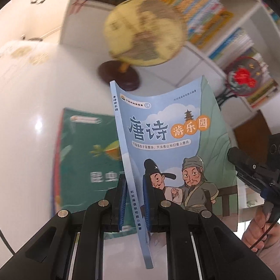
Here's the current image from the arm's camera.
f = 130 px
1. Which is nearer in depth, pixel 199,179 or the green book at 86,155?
pixel 199,179
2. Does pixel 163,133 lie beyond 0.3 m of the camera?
no
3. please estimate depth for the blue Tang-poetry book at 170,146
about 16.0 cm
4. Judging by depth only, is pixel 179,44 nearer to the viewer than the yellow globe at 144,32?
no
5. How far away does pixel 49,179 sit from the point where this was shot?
about 17.1 cm
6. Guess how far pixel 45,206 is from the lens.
about 14.7 cm
